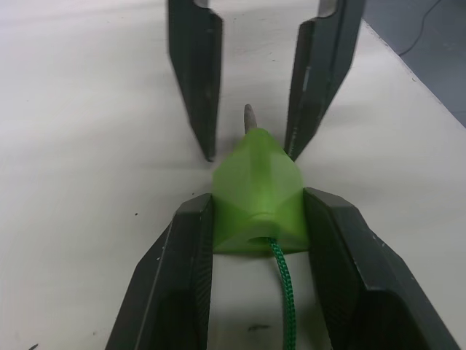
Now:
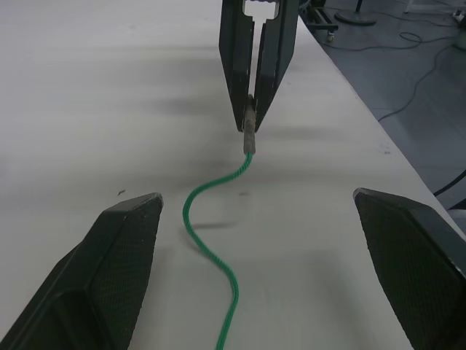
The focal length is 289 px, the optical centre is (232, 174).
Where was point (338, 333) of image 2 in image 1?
out of view
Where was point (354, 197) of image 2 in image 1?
on the gripper
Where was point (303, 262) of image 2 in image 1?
out of view
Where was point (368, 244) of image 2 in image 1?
on the gripper
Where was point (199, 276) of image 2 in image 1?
out of view
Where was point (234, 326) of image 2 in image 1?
out of view
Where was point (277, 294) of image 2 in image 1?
out of view
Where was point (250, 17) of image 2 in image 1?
moved
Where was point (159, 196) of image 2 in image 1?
on the gripper
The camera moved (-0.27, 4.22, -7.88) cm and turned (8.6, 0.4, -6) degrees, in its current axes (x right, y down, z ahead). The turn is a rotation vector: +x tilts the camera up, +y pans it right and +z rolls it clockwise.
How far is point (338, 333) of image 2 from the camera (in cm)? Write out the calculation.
Match in image 1: out of view, so can't triangulate
Depth by eye ≈ 10.1 cm
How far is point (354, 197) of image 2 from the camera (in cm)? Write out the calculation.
Match in image 1: it moves with the camera, so can't triangulate
Depth by eye ≈ 10.1 cm
